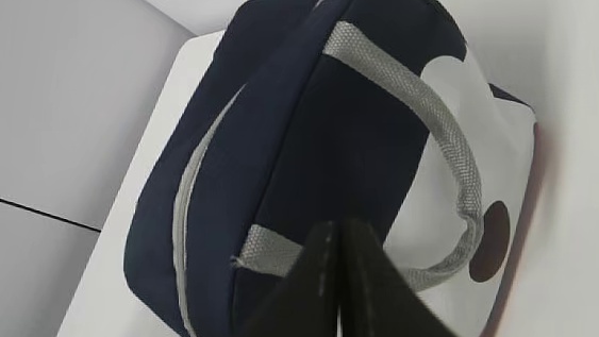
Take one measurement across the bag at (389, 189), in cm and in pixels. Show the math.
Actual span ≈ 23.3 cm
Edge pixels: (176, 129), (515, 226)
Span in the image = √((515 − 176)² + (226 − 129)²) = 353 px
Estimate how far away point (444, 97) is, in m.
0.303
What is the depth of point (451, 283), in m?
0.314
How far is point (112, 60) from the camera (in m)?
0.866
